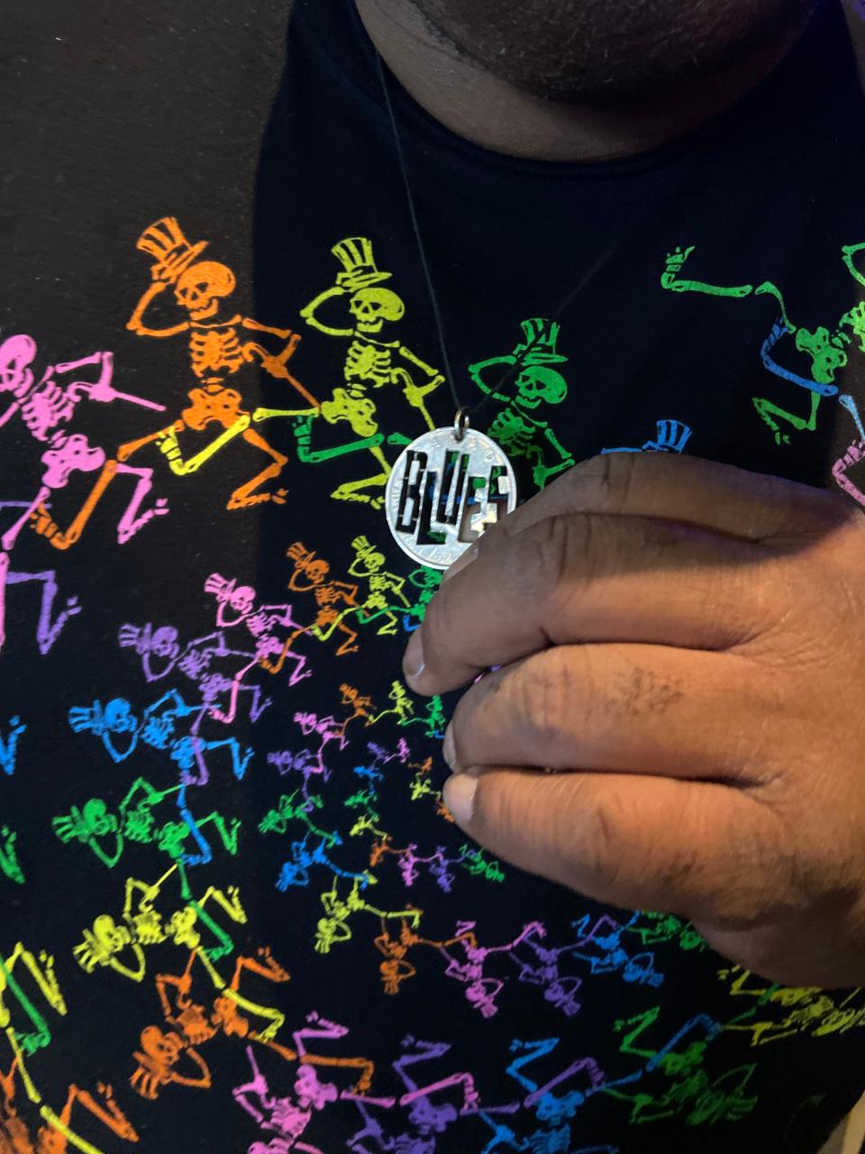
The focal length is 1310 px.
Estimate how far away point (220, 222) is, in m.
0.27
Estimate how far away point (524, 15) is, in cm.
22.5
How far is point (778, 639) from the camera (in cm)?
21.5
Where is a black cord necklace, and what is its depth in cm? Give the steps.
Pixel: (454, 453)
Edges: (378, 54), (451, 563)
Size in pixels = sqrt((451 - 378)^2 + (563 - 54)^2) = 514 px
True size ≈ 10.5 cm
Depth = focal length * true size / size in pixels = 1310 * 10.5 / 514 = 26.8 cm
